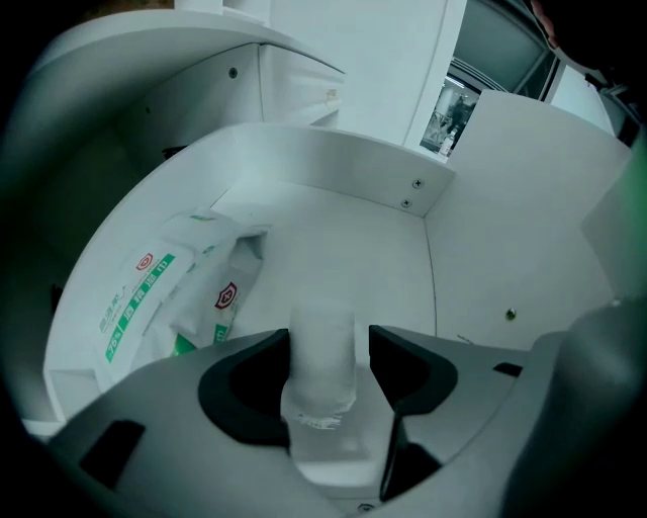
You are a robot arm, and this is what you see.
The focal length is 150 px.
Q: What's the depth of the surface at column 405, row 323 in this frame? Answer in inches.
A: Roughly 4.8in
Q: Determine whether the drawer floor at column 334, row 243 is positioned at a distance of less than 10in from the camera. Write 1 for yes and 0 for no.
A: 1
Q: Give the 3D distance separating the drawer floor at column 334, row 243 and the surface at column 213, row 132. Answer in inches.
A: Roughly 8.3in
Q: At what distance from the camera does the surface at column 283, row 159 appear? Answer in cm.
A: Roughly 18.1cm
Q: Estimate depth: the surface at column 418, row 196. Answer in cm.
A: Roughly 17.5cm
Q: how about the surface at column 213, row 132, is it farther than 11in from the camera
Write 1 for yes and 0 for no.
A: 0
